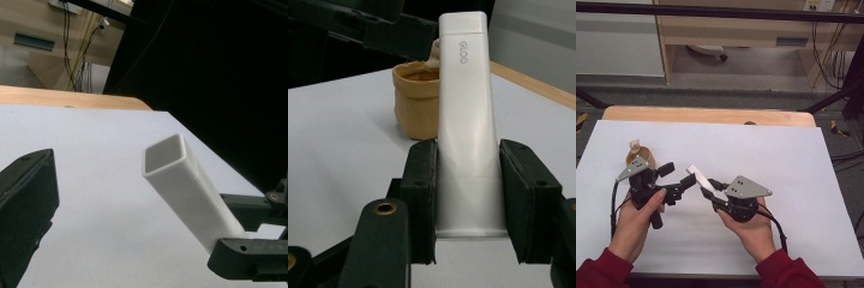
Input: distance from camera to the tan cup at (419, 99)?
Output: 12.0 inches.
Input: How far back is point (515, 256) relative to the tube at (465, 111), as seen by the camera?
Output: 4.9 inches.
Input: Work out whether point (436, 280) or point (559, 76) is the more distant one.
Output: Point (559, 76).
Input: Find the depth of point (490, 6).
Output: 55.2 inches.
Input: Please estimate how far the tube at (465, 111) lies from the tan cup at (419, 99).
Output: 8.7 inches.
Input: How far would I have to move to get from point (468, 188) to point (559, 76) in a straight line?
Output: 62.0 inches.
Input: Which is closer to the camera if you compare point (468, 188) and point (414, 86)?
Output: Point (468, 188).
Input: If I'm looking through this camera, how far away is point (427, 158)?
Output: 3.1 inches.
